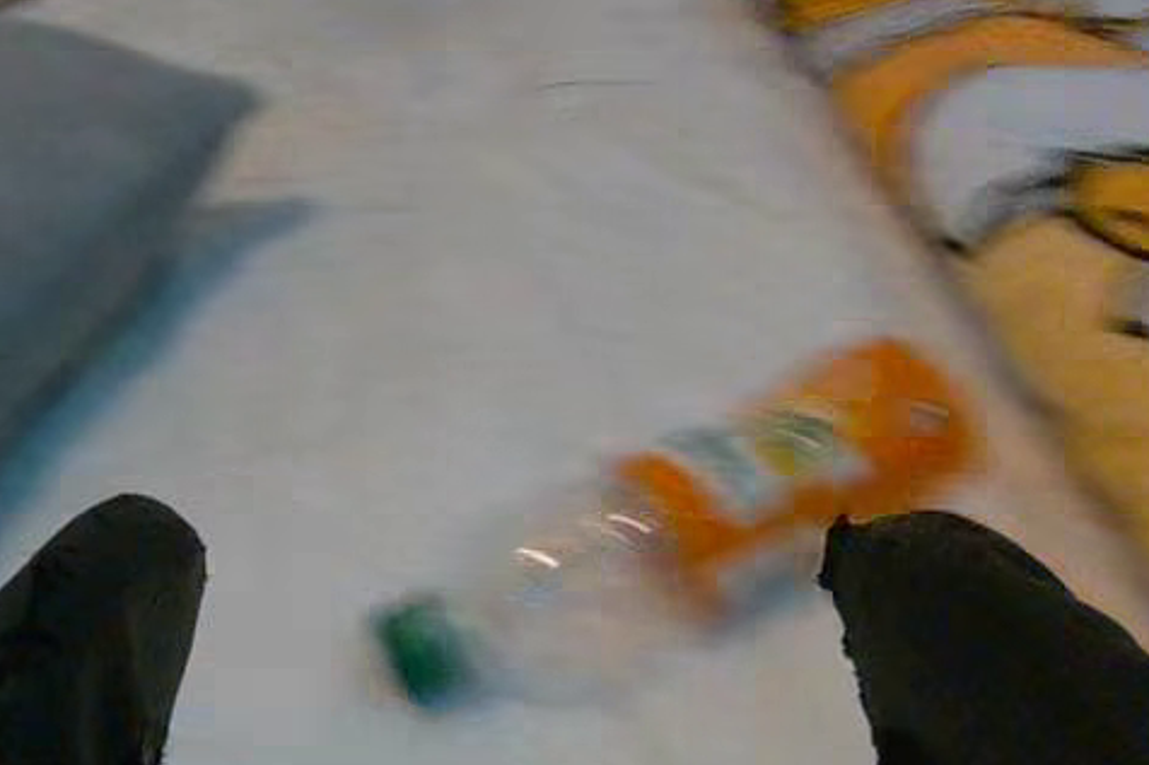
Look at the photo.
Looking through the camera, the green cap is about 11.0 in away.
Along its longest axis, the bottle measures 7.1 in.
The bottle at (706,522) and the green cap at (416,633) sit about 3.4 in from each other.
